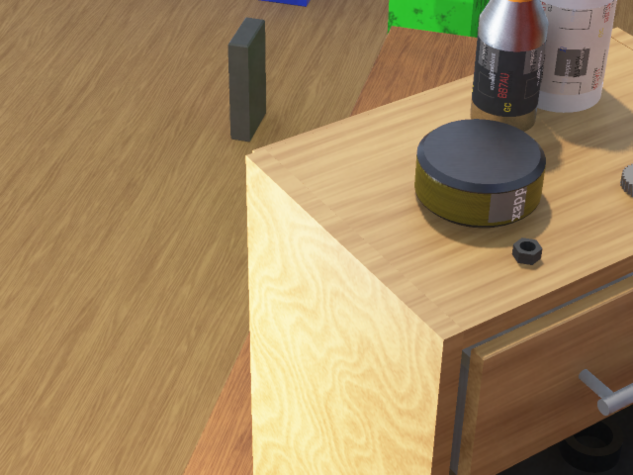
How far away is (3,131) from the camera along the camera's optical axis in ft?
11.136

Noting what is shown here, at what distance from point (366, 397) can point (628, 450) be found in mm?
288

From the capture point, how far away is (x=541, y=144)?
95.2 cm

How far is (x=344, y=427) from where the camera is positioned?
94.5cm

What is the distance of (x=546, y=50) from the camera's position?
0.961 meters

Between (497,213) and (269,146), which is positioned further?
(269,146)

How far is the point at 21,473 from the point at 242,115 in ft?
3.859

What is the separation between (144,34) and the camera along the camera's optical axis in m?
3.800

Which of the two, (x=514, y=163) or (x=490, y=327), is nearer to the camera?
(x=490, y=327)

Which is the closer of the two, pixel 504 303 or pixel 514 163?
pixel 504 303

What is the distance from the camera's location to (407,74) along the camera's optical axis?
2.094 m

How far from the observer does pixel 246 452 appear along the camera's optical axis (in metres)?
1.455

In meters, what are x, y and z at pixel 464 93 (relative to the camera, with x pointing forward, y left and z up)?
(1.006, -0.111, 0.108)

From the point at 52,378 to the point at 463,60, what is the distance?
1.096 m

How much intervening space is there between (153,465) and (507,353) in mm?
1777

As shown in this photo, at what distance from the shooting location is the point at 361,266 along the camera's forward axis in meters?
0.843

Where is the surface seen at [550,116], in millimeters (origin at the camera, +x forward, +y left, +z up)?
(982, -171, 89)
